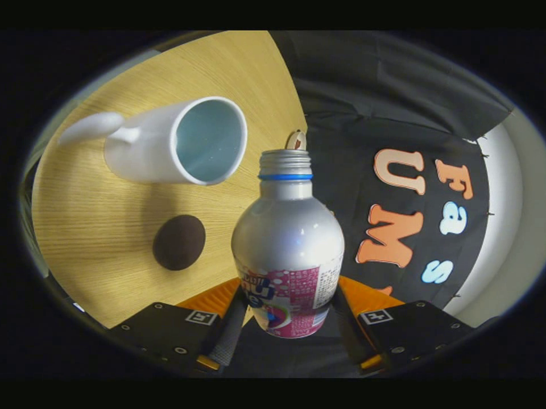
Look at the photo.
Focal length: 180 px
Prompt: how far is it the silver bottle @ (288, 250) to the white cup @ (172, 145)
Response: 9.3 cm

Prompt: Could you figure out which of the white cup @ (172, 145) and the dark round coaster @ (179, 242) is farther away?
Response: The dark round coaster

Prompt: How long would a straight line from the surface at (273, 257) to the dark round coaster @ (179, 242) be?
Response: 19.1 cm

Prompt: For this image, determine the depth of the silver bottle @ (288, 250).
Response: 8.6 cm

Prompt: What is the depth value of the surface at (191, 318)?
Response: 6.7 cm

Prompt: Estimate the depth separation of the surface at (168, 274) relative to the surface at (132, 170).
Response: 9.4 cm

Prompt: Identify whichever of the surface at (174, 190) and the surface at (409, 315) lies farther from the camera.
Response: The surface at (174, 190)

